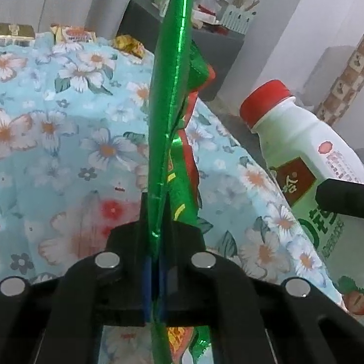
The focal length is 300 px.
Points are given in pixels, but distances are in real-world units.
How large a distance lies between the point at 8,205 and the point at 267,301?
0.680 feet

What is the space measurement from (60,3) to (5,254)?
43.21 inches

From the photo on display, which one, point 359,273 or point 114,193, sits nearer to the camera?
point 359,273

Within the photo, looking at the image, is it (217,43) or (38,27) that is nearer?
(38,27)

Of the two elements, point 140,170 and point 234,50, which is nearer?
point 140,170

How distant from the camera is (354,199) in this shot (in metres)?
0.164

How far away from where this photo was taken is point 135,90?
0.404m

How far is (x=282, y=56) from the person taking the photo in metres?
1.530

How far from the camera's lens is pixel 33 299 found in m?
0.067

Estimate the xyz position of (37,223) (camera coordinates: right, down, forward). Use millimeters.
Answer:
(-109, 35, 213)

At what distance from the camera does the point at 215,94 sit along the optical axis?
5.415ft

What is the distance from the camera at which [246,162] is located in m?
0.401

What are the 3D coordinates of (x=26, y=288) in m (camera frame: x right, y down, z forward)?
(-0.038, 0.029, 0.066)

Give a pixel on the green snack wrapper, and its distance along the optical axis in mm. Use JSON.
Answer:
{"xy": [171, 120], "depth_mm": 90}

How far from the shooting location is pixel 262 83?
161.5cm

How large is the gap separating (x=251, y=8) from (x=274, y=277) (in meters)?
1.479

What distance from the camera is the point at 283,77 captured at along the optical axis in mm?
1703

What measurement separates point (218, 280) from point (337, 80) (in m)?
1.870
